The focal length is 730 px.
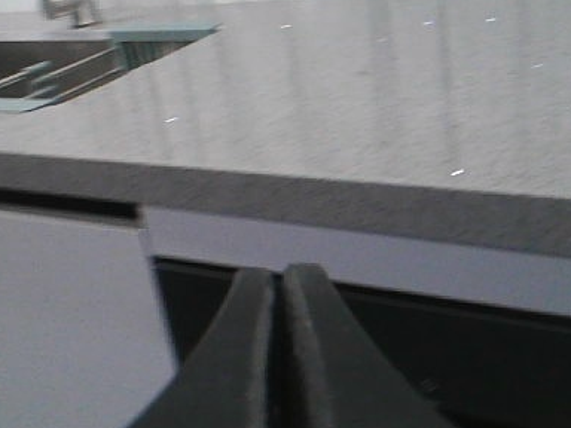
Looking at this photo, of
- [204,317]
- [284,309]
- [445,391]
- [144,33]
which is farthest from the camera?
[144,33]

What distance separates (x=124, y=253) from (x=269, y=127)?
17.5 cm

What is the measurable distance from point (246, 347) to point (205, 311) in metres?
0.569

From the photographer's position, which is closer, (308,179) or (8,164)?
(308,179)

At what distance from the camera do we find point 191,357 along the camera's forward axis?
0.291ft

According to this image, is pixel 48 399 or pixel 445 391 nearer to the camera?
pixel 445 391

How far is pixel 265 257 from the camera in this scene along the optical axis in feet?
1.937

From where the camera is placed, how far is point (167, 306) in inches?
26.54

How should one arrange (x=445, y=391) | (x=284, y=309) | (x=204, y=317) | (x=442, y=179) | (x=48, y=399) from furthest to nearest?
(x=48, y=399) > (x=204, y=317) > (x=445, y=391) > (x=442, y=179) > (x=284, y=309)

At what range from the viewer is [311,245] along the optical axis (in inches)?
22.09

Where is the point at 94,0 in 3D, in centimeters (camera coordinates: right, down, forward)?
(-32.5, -36.2, 122.0)

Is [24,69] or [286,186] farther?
[24,69]

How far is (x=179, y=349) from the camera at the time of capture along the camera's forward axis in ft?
2.276

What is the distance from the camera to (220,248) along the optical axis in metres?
0.609

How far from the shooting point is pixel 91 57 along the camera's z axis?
3.887 feet

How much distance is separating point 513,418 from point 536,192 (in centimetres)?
18.3

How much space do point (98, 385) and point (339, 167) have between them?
386 mm

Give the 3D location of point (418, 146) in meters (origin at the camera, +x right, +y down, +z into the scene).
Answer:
(0.101, -0.051, 0.556)

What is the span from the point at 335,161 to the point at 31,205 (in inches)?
13.13

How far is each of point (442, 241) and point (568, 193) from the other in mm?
89

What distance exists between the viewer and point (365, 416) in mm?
79

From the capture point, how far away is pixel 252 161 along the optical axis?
572mm

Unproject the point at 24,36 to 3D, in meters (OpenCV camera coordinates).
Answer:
(-0.459, -0.312, 1.270)
